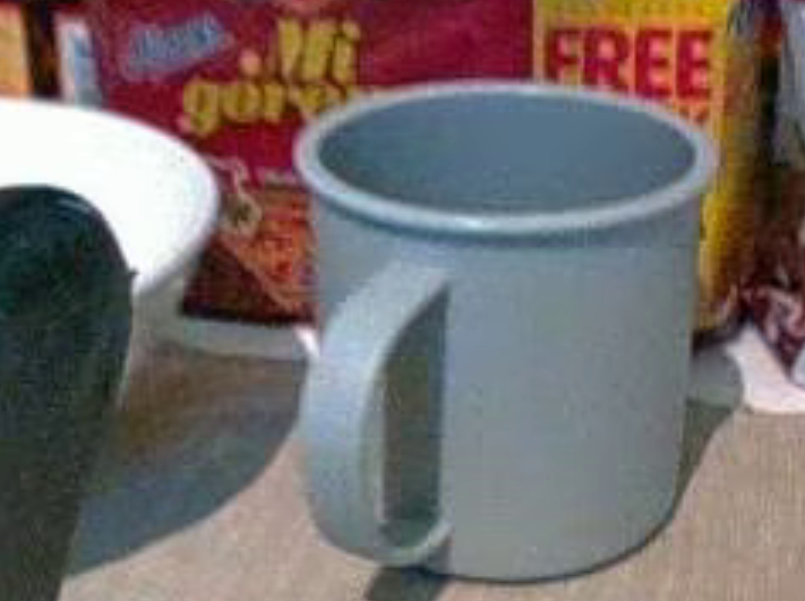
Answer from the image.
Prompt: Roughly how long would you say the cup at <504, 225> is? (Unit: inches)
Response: Roughly 4.2 inches.

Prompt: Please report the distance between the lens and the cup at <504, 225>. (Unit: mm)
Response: Roughly 236 millimetres.

